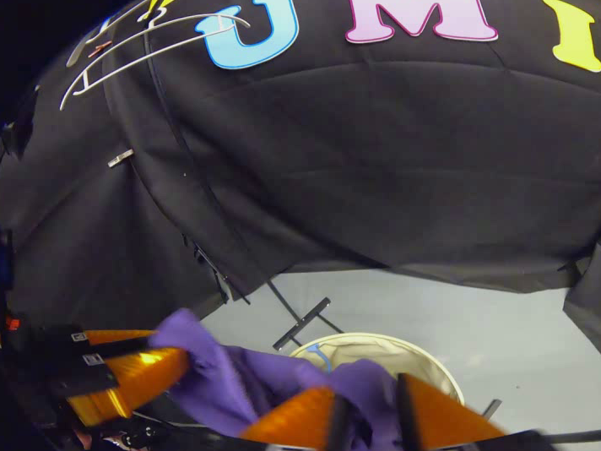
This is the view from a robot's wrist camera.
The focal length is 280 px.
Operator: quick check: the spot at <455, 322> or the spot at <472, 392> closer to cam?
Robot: spot at <472, 392>
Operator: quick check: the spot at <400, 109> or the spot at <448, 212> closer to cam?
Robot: spot at <400, 109>
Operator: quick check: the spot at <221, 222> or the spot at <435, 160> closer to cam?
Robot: spot at <435, 160>
